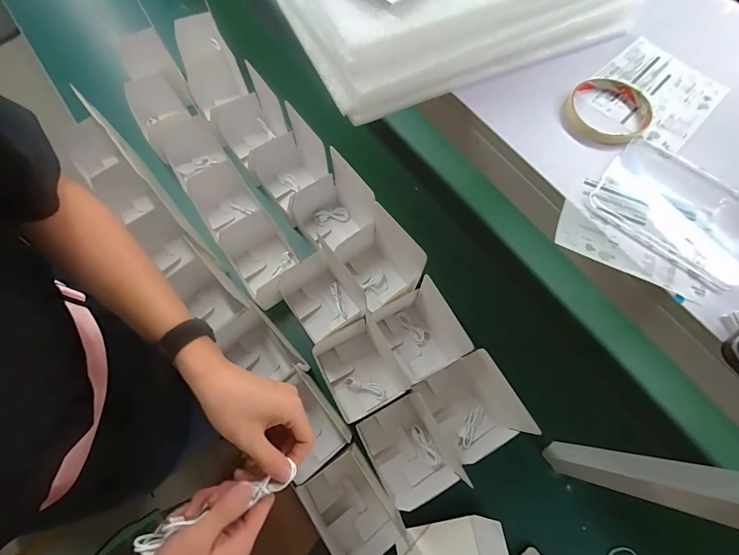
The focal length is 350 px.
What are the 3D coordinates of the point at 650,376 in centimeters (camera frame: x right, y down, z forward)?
(62.7, 22.0, 78.1)

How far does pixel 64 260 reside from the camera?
1.141 feet

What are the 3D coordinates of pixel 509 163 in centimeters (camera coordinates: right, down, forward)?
(14.6, -12.0, 36.6)

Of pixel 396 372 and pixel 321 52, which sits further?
pixel 396 372

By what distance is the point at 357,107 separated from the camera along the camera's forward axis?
342 mm

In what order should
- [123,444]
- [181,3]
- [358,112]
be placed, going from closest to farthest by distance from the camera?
[358,112], [123,444], [181,3]

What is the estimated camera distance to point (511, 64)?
1.217ft

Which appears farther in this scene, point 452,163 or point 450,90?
point 452,163

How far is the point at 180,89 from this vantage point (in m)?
0.912

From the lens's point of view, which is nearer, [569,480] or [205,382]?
[205,382]

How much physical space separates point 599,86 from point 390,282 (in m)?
0.490

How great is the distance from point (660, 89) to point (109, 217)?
605mm

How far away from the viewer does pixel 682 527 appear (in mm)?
604

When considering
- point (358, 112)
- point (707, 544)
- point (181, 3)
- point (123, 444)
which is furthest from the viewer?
point (181, 3)

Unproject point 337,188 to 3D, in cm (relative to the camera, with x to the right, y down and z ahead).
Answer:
(-7.2, -19.7, 77.7)

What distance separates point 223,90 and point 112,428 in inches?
36.68

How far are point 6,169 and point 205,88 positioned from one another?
0.904 metres

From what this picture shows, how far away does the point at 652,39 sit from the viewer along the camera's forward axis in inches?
16.49

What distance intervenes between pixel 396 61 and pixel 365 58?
3.0 cm

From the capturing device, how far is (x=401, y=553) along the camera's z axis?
1.899ft

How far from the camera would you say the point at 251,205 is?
0.820 m

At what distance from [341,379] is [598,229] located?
1.716 feet

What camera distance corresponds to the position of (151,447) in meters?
0.487
